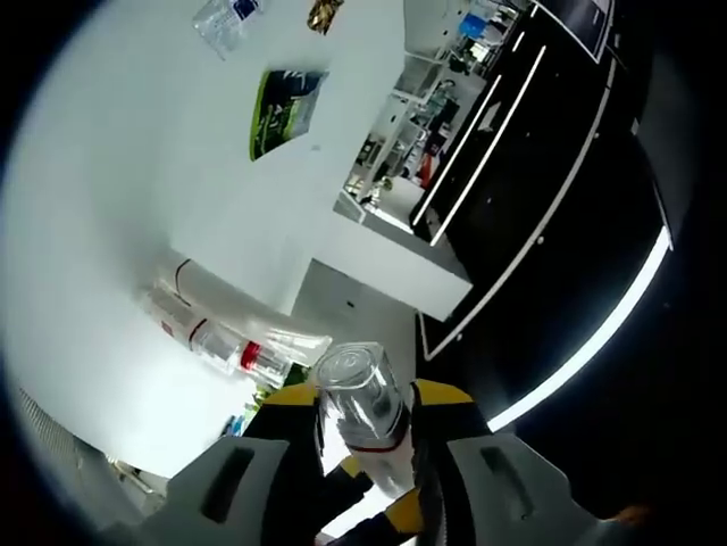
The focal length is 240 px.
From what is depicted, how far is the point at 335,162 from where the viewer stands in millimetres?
689

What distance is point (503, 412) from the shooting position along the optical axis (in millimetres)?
1540

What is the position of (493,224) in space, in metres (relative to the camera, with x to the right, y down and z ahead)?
(1.935, -0.746, 3.329)

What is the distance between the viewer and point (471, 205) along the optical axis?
164.95 inches

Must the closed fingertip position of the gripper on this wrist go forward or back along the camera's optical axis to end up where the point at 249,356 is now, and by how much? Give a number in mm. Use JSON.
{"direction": "forward", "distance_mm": 80}

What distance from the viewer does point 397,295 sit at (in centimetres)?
332.1

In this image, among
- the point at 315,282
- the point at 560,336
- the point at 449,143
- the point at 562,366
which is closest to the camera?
the point at 562,366

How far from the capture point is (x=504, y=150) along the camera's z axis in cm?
354.1

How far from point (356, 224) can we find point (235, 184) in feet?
8.812

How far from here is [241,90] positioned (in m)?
0.160

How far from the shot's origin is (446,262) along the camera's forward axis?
3.288 m

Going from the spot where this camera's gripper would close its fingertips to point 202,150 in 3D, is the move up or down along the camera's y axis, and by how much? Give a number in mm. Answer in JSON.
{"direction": "up", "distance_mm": 166}

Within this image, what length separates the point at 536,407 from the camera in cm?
147.7

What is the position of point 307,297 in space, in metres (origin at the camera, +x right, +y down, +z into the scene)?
(-0.881, 0.352, 3.359)

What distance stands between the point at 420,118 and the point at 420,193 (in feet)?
6.467

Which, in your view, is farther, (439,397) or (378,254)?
(378,254)

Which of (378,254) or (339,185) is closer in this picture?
(339,185)

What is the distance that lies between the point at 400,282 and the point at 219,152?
309.0 centimetres

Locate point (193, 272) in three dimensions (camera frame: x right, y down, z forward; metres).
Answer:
(-0.160, 0.000, 0.177)

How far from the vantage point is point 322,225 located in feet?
3.561

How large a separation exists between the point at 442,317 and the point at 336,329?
60.85 inches

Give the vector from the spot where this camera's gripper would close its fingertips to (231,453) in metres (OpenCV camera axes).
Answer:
(-0.036, 0.000, -0.080)

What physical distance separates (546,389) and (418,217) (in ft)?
17.121

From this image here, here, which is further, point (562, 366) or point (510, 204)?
point (510, 204)

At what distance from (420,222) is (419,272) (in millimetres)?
3245

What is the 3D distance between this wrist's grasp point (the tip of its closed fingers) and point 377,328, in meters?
3.596

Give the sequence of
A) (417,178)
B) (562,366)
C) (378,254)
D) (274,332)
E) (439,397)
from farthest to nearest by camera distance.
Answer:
(417,178), (378,254), (562,366), (274,332), (439,397)
